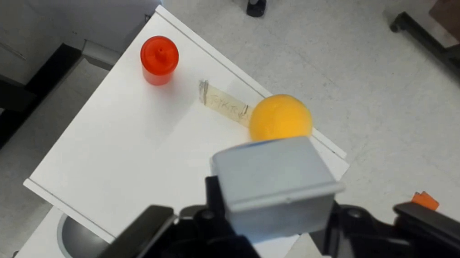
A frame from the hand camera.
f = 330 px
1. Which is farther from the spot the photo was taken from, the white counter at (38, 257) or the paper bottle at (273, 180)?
the white counter
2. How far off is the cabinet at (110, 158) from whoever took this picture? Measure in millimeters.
383 mm
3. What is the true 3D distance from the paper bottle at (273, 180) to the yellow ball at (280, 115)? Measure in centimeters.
21.8 cm
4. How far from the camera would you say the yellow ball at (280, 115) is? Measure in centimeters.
34.3 cm
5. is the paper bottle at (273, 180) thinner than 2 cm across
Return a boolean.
false
